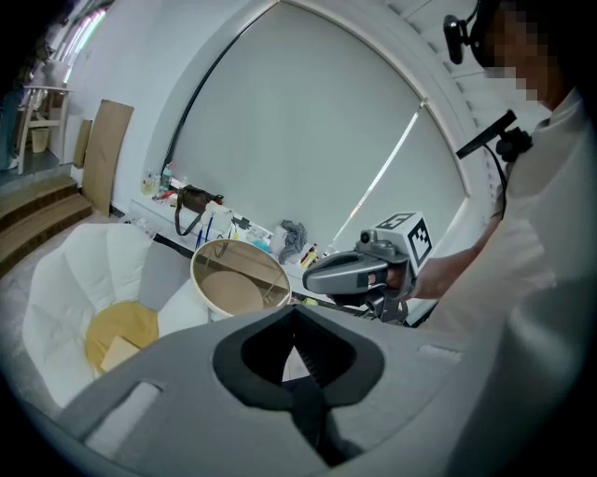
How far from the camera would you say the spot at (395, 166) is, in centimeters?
114.9
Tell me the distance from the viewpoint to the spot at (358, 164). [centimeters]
111.6
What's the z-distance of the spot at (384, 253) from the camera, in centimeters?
16.8
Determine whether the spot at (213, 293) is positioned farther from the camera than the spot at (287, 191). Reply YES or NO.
NO
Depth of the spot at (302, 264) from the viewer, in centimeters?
133.5
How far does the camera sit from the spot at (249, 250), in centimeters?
109.1
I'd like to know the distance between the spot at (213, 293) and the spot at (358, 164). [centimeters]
152.6
